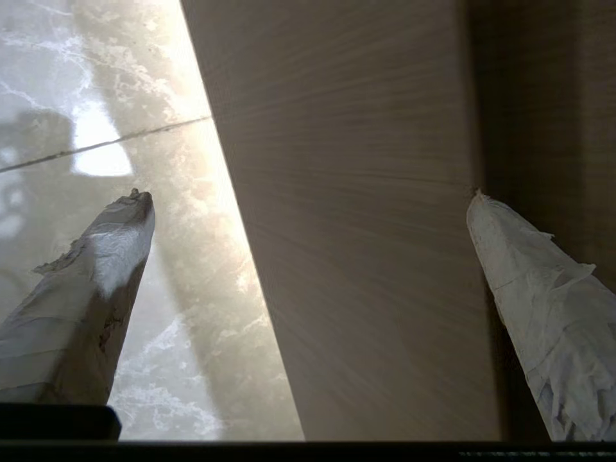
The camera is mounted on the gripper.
Could you estimate how far the spot at pixel (498, 396) is from the camera (inches)? Digits only.
=> 6.3
The spot at pixel (176, 373) — depth (inches)? Digits only.
=> 23.4
As seen in the photo, which lies farther from the camera: the spot at pixel (393, 99) or the taller panel seen at (606, 128)?
=> spot at pixel (393, 99)
closer to camera: the spot at pixel (26, 331) or the spot at pixel (471, 403)?
=> spot at pixel (26, 331)
